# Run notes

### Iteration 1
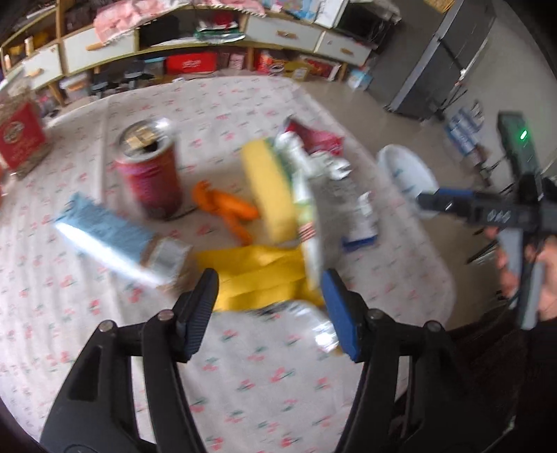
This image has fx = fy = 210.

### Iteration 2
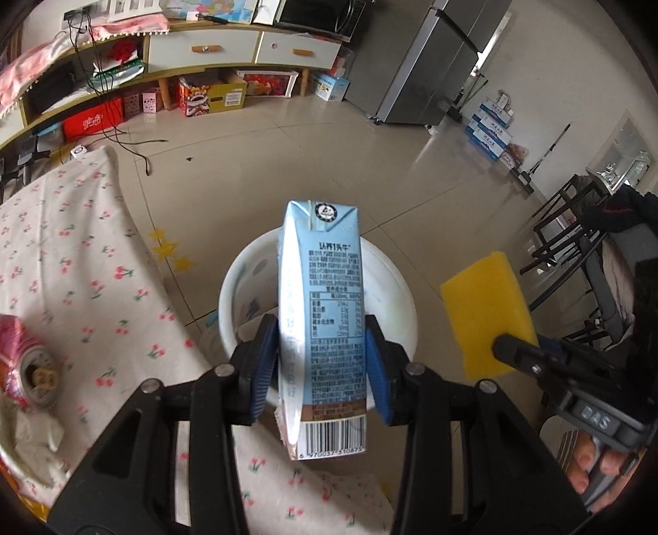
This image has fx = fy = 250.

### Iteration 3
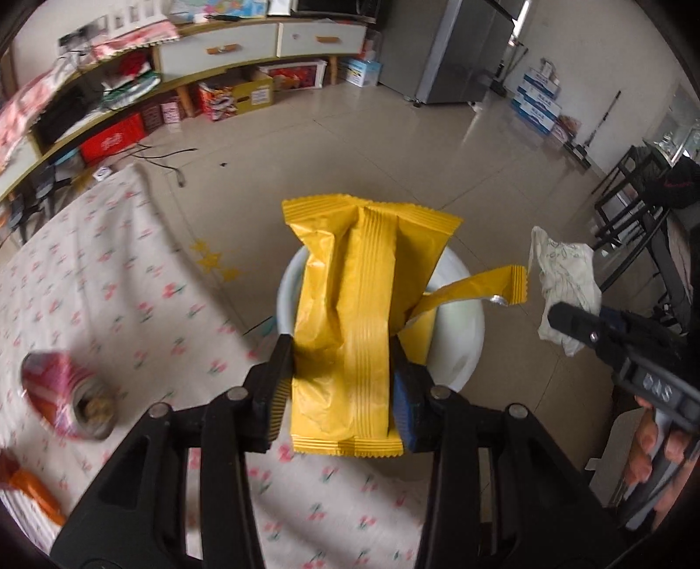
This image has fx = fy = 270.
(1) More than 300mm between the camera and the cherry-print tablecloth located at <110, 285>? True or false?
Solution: false
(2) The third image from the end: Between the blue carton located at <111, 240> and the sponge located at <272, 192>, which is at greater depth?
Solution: I'd go with the sponge.
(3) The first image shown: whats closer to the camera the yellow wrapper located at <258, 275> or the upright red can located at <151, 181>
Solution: The upright red can is nearer the lens.
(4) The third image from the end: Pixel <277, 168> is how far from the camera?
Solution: The camera is 177mm from pixel <277, 168>.
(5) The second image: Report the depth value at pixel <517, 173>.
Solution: Estimated at 2085mm.
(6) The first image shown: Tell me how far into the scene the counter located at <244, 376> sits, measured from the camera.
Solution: Maybe 141mm.
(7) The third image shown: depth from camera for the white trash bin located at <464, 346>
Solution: That's 229mm.
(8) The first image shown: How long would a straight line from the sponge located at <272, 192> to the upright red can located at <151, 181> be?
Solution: It's about 96mm.
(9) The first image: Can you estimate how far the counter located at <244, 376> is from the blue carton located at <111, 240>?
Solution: I get 146mm.
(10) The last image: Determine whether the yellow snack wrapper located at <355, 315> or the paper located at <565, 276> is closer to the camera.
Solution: The nearer one is the yellow snack wrapper.
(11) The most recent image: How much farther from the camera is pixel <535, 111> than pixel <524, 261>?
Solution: by 975mm
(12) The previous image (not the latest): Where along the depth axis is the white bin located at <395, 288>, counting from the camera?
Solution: 259mm from the camera.
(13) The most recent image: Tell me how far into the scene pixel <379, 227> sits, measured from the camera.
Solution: Its depth is about 102mm.
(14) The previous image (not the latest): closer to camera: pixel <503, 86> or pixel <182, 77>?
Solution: Pixel <182, 77>, I think.
